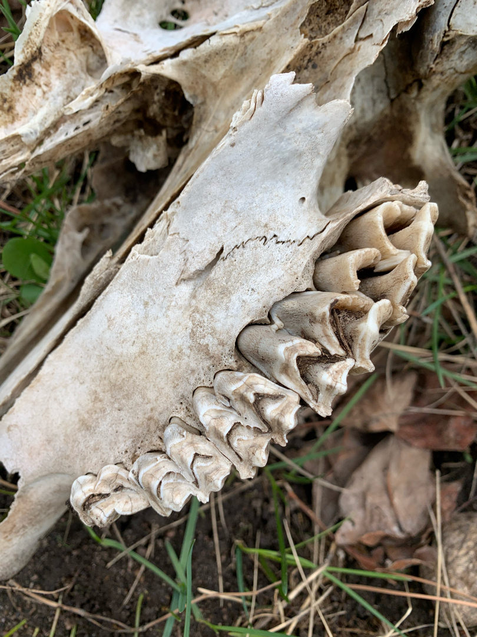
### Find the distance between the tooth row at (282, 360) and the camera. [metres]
About 0.114 metres from the camera.

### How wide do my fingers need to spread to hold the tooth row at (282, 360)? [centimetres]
2.1 centimetres

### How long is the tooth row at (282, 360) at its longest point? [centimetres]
Best guess, 8.6 centimetres.

